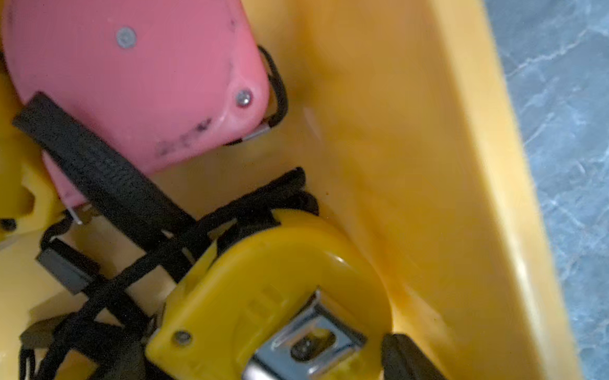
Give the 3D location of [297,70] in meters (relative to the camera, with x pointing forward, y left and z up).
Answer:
(0.098, 0.002, 0.032)

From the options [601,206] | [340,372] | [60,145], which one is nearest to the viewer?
[60,145]

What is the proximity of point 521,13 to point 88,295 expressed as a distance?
0.152 metres

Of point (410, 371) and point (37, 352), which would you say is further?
point (37, 352)

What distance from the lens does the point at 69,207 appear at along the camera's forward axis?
8.0 centimetres

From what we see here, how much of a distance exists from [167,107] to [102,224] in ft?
0.166

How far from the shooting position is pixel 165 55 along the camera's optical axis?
0.072 metres

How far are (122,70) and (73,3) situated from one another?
17 mm

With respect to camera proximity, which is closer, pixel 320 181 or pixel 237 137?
pixel 237 137

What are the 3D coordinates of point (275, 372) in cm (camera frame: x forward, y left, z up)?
(8.7, 0.8, -4.1)

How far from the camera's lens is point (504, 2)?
10.8cm

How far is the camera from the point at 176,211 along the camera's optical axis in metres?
0.084

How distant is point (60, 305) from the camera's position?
0.107 meters

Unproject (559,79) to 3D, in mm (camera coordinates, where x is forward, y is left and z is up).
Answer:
(116, -76, 32)

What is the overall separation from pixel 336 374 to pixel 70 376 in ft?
0.229

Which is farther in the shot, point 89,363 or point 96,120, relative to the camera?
point 89,363

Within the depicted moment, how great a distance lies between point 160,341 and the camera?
81 mm

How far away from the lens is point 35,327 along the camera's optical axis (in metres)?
0.106

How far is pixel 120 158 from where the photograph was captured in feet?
0.242

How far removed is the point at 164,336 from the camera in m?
0.081

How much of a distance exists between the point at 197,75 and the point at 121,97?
0.059 feet

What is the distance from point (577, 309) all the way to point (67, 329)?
16.1 cm

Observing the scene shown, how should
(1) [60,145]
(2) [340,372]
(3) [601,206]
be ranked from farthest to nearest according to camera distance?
(3) [601,206] → (2) [340,372] → (1) [60,145]
